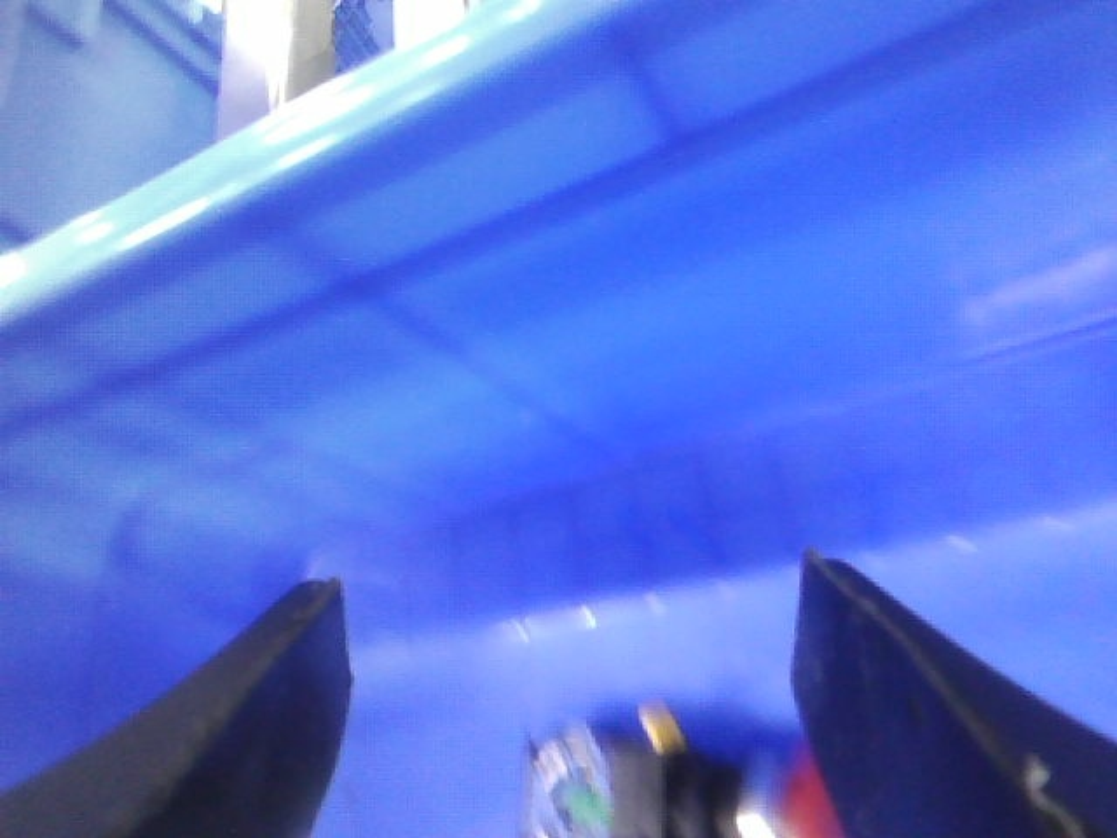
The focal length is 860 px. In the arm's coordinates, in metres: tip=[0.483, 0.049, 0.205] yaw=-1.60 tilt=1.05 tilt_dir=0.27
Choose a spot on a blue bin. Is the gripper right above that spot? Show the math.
Blue bin: pixel (599, 306)
Going straight down, the gripper lands at: (812, 792)
Error right in the picture ~ -0.008 m
Error up in the picture ~ 0.087 m
Picture right, in the arm's axes = (cos(yaw), sin(yaw)) = (cos(-1.60), sin(-1.60)) = (-0.029, -1.000)
Picture up, in the arm's axes = (-sin(yaw), cos(yaw)) = (1.000, -0.029)
Move = error right * picture right + error up * picture up = -0.008 * (-0.029, -1.000) + 0.087 * (1.000, -0.029) = (0.087, 0.005) m
Goal = tip + move = (0.483, 0.049) + (0.087, 0.005) = (0.570, 0.054) m
Distance to move = sqrt(0.087**2 + 0.005**2) = 0.087 m
Lined up (within 0.02 m)? 0.087 >= 0.02, so no
